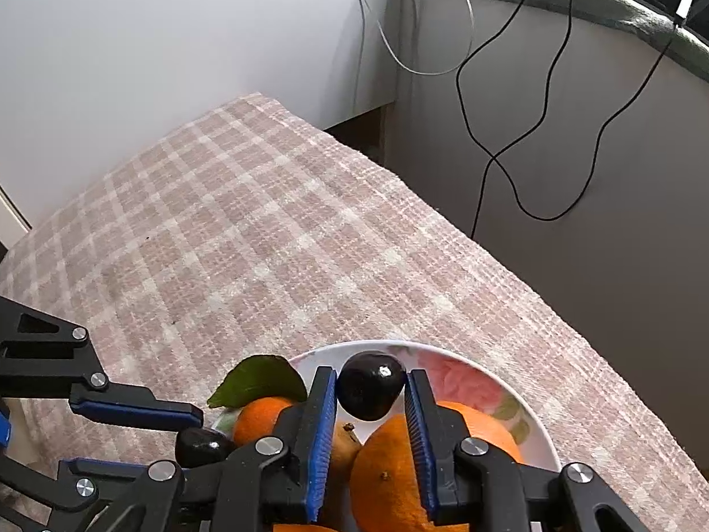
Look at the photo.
Q: What distance separates the dark fruit near [372, 379] from the plate near [455, 379], in inches? No need to be exact.
A: 3
Q: Work out which of the dark fruit near [372, 379] and the plate near [455, 379] is closer to the camera.
A: dark fruit
Q: Does the dark fruit near [372, 379] measure less than 2 inches from side to side?
A: yes
